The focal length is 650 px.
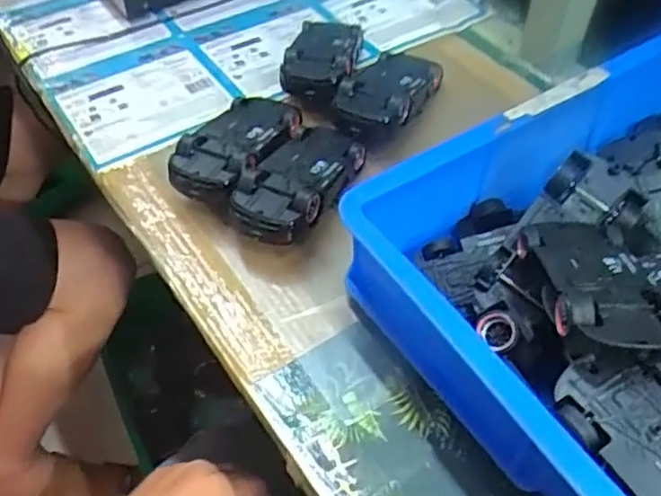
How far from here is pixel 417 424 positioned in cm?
39.1

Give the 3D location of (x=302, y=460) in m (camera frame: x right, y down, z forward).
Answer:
(-0.016, 0.123, 0.377)

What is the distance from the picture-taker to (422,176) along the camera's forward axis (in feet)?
1.39

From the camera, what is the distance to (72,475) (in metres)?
1.05

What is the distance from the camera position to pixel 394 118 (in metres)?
0.54

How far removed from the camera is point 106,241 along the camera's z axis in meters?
0.84

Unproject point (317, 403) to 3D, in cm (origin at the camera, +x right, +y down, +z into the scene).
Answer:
(-0.8, 9.6, 40.0)

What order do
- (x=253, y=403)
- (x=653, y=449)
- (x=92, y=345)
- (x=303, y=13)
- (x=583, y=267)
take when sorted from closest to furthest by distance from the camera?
1. (x=653, y=449)
2. (x=583, y=267)
3. (x=253, y=403)
4. (x=303, y=13)
5. (x=92, y=345)

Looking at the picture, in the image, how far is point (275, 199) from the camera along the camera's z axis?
1.513ft

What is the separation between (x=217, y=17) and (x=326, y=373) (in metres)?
0.48

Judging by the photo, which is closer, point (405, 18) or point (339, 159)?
point (339, 159)

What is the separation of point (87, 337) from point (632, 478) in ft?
2.41

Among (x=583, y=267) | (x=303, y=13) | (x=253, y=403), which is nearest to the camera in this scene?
(x=583, y=267)

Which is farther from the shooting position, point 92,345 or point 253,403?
point 92,345

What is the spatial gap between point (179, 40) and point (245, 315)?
37.7 cm

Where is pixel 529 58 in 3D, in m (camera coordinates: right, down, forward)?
(0.201, -0.191, 0.655)

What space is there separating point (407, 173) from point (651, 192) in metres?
0.17

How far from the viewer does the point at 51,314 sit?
2.735 feet

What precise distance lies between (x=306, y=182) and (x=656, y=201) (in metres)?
0.24

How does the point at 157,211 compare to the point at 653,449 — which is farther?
the point at 157,211

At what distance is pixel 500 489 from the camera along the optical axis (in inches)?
14.61

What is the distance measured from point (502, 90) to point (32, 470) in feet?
2.95

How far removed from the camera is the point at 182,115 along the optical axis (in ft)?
1.94
